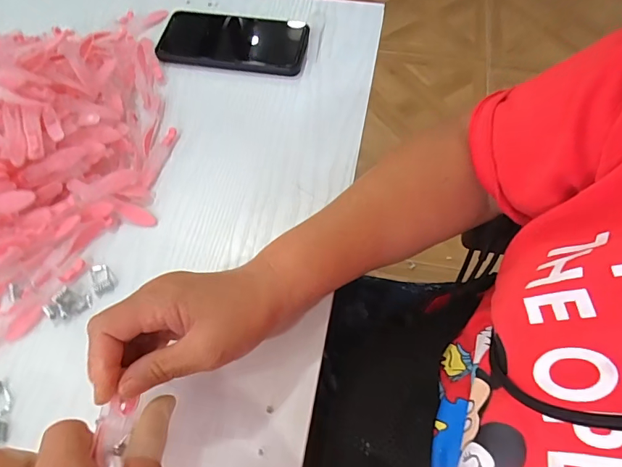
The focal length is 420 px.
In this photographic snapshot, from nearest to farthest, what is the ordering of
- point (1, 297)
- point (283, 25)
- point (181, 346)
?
point (181, 346), point (1, 297), point (283, 25)

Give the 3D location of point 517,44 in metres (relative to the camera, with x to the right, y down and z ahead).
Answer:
(0.662, -0.606, 1.362)

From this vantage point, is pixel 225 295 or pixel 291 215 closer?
pixel 225 295

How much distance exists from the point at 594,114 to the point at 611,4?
1582 mm

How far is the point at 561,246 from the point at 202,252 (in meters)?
0.264

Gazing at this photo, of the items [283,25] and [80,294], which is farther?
[283,25]

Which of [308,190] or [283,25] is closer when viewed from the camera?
[308,190]

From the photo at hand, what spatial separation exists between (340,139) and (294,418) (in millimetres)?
248

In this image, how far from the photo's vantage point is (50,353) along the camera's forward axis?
1.055ft

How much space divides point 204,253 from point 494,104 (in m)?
0.254

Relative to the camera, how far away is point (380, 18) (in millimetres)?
478

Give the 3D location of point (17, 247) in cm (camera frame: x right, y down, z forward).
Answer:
(-23.7, 1.1, 34.2)

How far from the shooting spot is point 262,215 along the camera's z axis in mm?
370

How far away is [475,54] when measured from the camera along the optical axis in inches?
53.87

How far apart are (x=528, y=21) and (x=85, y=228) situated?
1.504m

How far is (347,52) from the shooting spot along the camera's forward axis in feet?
1.504

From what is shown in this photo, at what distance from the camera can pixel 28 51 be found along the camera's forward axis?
410 mm

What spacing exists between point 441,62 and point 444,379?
127.5cm

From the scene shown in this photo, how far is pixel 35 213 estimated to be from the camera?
35.2 centimetres

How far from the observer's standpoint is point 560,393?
0.214 metres

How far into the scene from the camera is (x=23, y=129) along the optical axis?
0.350 m

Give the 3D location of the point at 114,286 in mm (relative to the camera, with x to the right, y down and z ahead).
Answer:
(-160, 43, 345)

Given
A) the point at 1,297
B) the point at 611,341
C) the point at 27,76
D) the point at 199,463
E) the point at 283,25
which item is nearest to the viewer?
the point at 611,341
